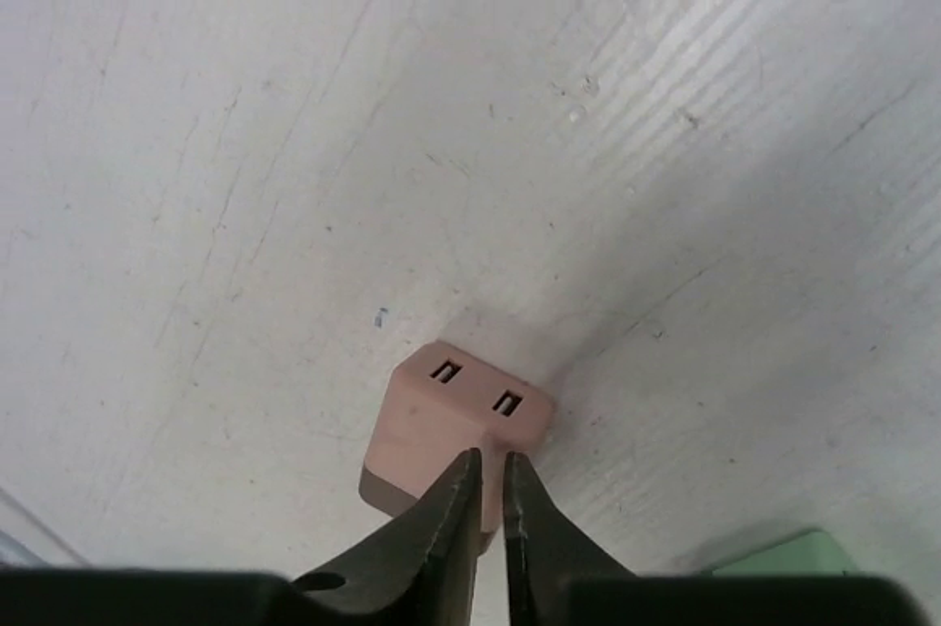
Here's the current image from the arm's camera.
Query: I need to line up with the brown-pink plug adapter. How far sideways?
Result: Left by 0.011 m
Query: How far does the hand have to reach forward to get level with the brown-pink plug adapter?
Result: About 0.016 m
